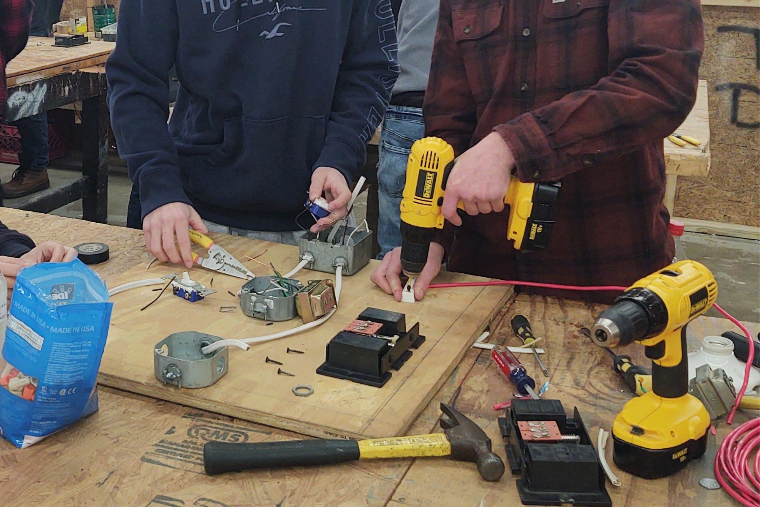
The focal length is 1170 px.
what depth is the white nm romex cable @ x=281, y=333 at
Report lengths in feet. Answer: 5.2
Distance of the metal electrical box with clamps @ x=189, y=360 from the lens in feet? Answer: 4.7
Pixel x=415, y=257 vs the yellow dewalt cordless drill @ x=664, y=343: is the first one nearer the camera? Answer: No.
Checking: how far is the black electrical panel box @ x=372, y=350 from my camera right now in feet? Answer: 4.8
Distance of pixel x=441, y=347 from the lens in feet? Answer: 5.2
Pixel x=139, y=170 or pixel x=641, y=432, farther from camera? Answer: pixel x=139, y=170
